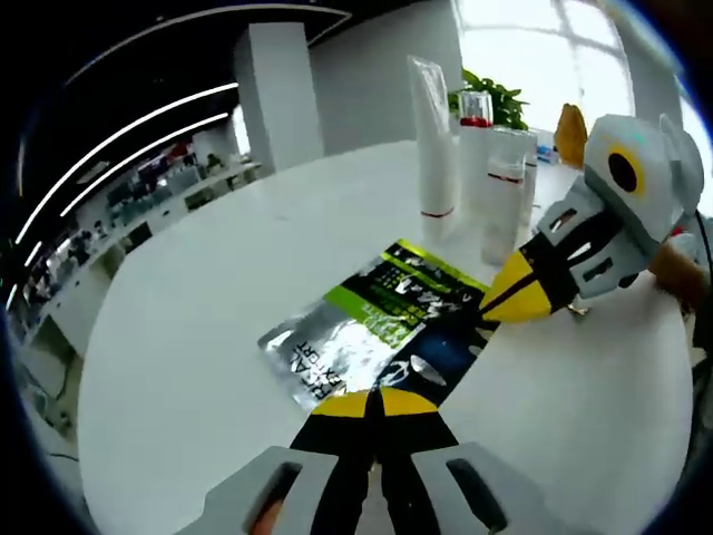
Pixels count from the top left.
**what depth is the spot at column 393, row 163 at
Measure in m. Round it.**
0.61

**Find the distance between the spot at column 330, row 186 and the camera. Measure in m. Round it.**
0.47

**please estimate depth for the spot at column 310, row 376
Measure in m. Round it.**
0.13

